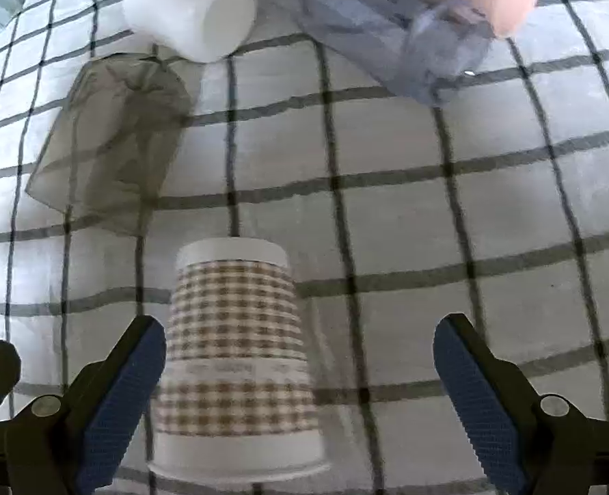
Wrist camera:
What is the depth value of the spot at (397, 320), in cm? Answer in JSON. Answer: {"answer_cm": 19.0}
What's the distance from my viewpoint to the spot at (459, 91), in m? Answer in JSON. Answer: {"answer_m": 0.209}
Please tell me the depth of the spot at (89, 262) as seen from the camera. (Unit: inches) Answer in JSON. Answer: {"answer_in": 9.2}
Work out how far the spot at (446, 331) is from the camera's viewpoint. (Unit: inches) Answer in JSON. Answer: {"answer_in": 4.2}
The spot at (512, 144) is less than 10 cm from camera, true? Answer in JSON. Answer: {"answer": false}
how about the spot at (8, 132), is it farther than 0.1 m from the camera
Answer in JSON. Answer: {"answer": true}
